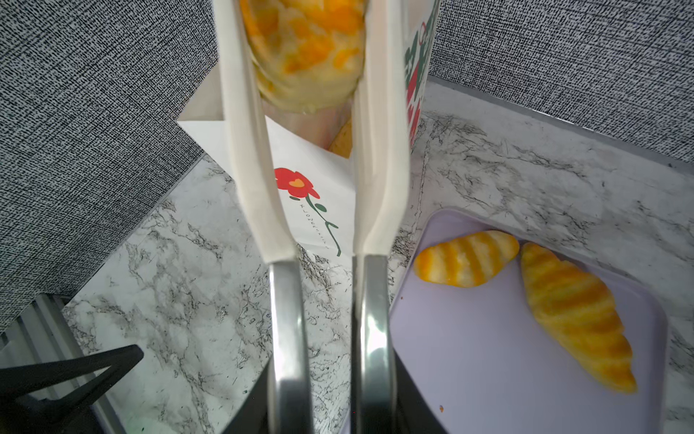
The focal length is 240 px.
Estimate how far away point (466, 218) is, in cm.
34.9
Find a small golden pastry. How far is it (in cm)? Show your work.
Location: (461, 263)
Endpoints: (417, 275), (519, 247)
Span in the image = sqrt((519 - 417)^2 + (275 - 247)^2) = 106 px
Real span: about 12.8 cm
Distance from the camera = focal length * real span / span in the image = 240 * 12.8 / 106 = 29.0 cm
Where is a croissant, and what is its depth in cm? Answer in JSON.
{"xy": [569, 297], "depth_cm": 25.6}
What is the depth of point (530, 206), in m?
0.346
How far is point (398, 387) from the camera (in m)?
0.064
